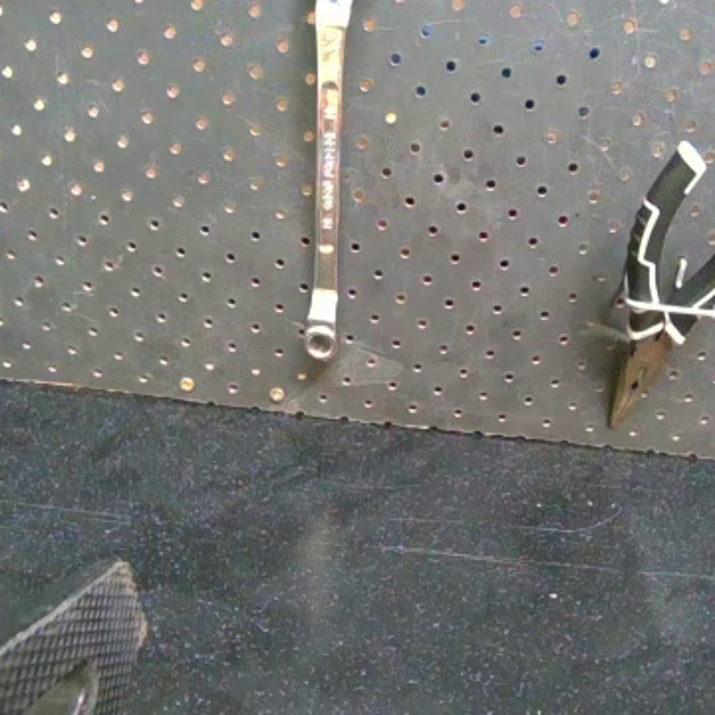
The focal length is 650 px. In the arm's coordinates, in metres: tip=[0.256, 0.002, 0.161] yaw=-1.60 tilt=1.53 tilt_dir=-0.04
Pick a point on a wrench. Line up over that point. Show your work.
Wrench: pixel (324, 189)
Spot straight below the gripper: below the image
Error right in the image ≈ -0.067 m
Error up in the image ≈ 0.244 m
Image right, in the arm's axes = (cos(yaw), sin(yaw)) = (cos(-1.60), sin(-1.60)) = (-0.029, -1.000)
Image up, in the arm's axes = (-sin(yaw), cos(yaw)) = (1.000, -0.029)
Move = error right · image right + error up · image up = -0.067 · (-0.029, -1.000) + 0.244 · (1.000, -0.029) = (0.246, 0.060) m
Target = tip + move = (0.256, 0.002) + (0.246, 0.060) = (0.502, 0.062) m
Length of the move = √(0.246² + 0.060²) = 0.253 m
Lined up already (within 0.02 m)? 0.253 ≥ 0.02, so no
